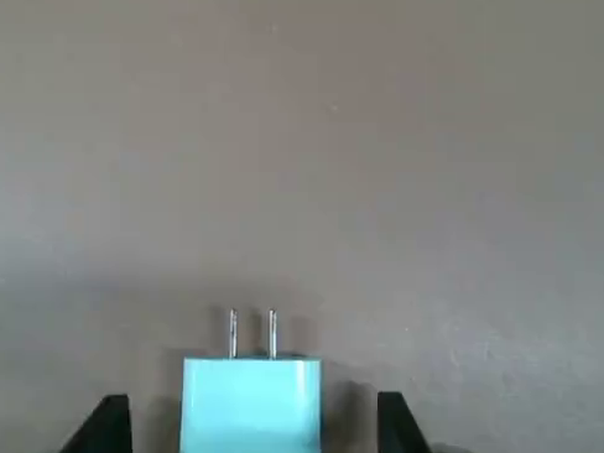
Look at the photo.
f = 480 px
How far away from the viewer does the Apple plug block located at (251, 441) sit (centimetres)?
13.9 cm

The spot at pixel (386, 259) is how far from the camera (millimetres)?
175 mm

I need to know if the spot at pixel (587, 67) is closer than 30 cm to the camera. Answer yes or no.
yes

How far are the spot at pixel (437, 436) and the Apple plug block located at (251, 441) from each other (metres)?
0.065 m

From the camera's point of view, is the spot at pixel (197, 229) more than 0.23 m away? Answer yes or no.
no

